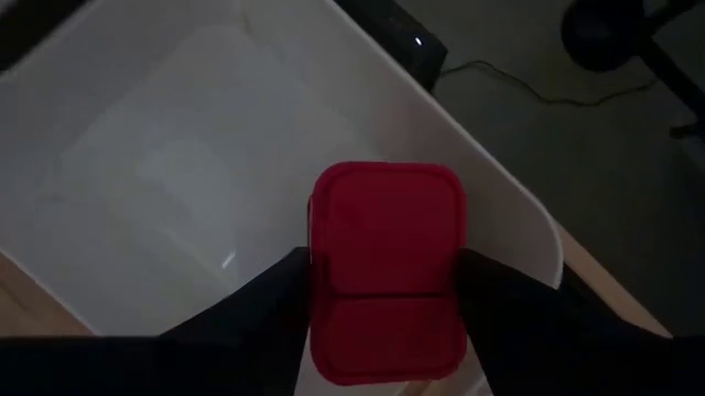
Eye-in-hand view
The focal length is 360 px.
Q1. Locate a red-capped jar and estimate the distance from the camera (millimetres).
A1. (388, 270), 106 millimeters

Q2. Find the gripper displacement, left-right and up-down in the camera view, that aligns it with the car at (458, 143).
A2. not in the image

